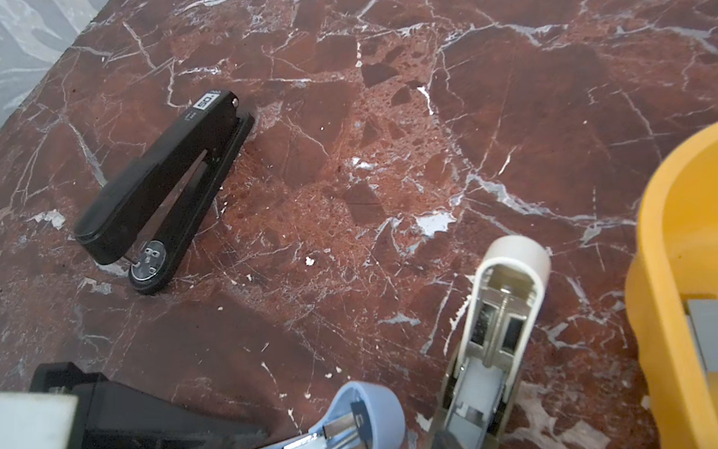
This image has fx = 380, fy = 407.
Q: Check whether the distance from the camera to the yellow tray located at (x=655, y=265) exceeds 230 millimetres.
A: No
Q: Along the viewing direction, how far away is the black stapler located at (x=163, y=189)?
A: I'd estimate 247 millimetres.
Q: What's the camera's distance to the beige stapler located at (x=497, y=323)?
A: The beige stapler located at (x=497, y=323) sits about 149 millimetres away.
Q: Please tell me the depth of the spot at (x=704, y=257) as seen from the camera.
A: I'd estimate 179 millimetres.
